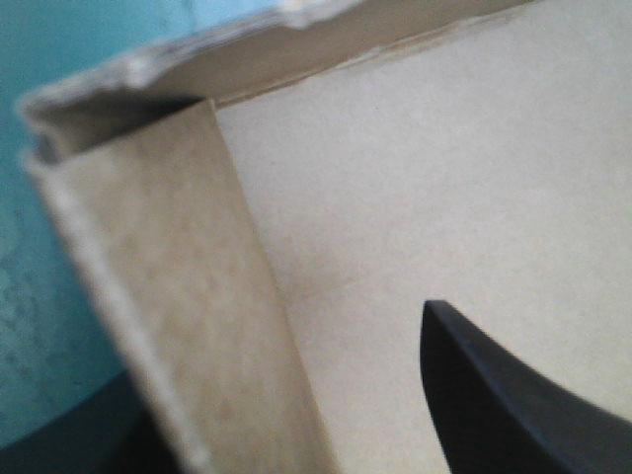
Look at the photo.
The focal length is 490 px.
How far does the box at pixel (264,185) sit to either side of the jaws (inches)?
left 0.7

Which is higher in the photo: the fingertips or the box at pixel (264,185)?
the box at pixel (264,185)

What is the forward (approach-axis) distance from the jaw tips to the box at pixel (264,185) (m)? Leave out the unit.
0.067

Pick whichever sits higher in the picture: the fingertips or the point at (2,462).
the fingertips

